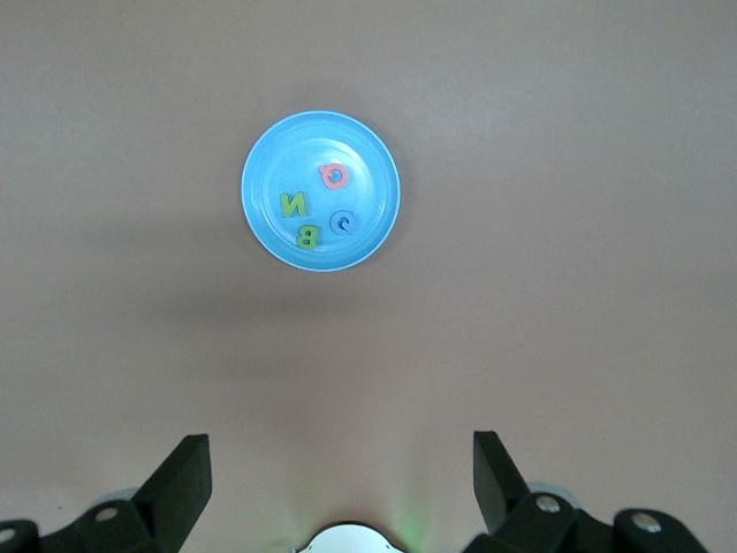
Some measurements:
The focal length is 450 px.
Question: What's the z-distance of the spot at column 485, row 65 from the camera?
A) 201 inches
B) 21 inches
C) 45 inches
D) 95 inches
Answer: B

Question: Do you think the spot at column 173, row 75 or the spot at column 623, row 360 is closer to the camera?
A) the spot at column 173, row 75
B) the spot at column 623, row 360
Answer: A

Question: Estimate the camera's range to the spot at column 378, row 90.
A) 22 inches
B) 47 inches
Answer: A

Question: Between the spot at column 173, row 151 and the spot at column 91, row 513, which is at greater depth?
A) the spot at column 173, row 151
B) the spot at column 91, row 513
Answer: A

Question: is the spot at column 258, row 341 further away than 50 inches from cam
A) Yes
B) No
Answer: B

